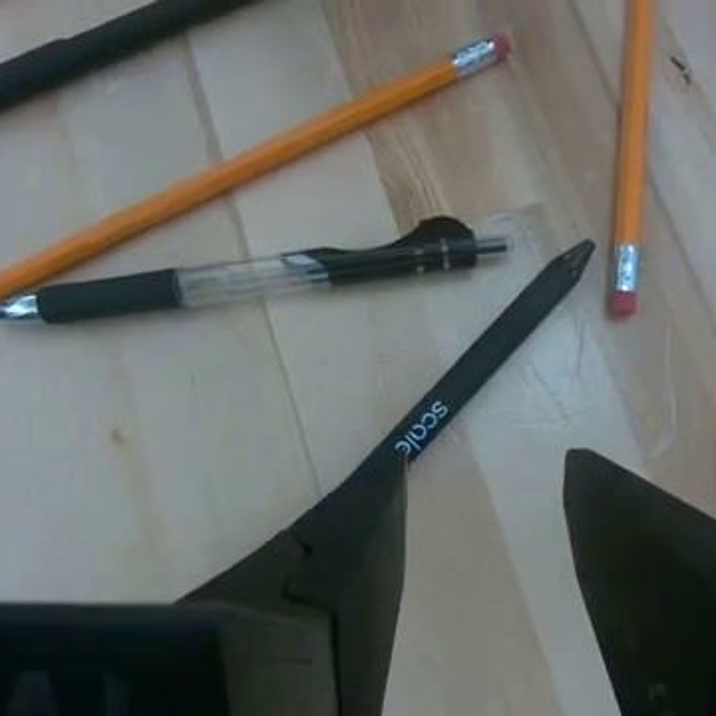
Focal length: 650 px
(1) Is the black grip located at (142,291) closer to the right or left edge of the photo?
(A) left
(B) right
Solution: A
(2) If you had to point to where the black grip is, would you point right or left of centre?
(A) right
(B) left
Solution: B
